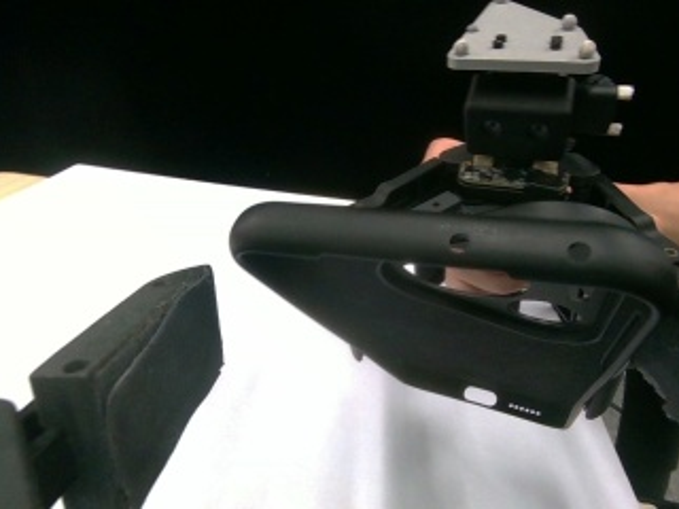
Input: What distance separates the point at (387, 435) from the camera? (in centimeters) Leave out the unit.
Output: 24.6
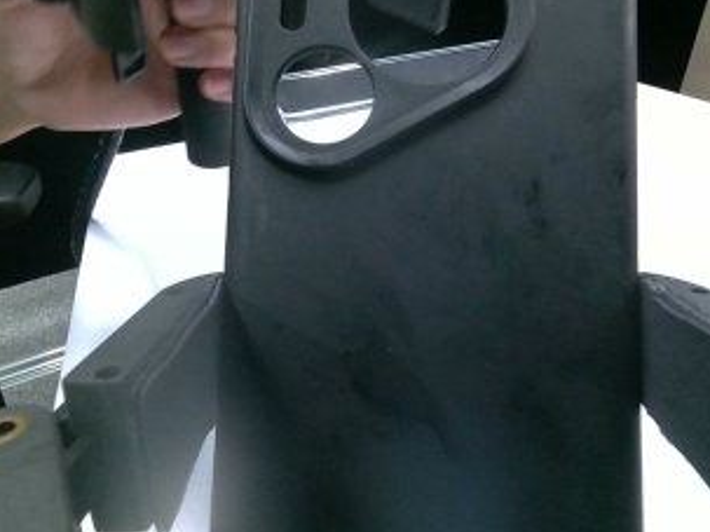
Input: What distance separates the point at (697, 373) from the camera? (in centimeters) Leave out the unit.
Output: 7.0
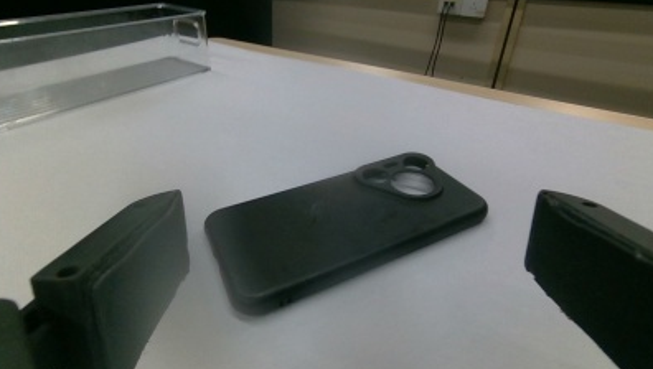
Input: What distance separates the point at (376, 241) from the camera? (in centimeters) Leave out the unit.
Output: 20.0
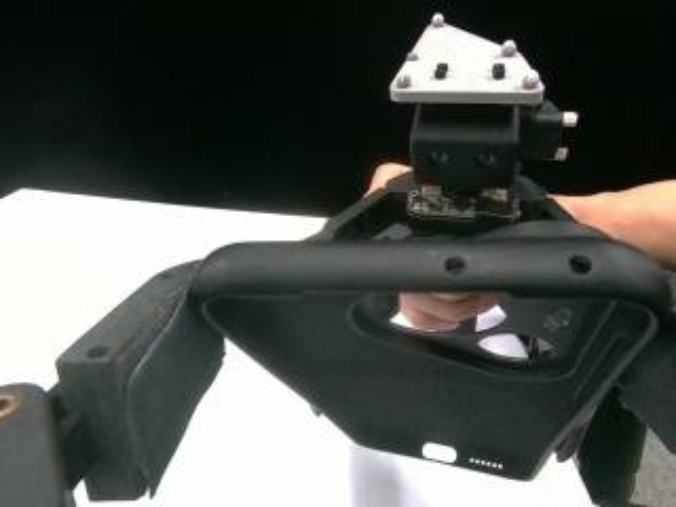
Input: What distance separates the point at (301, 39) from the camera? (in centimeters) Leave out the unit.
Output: 91.3
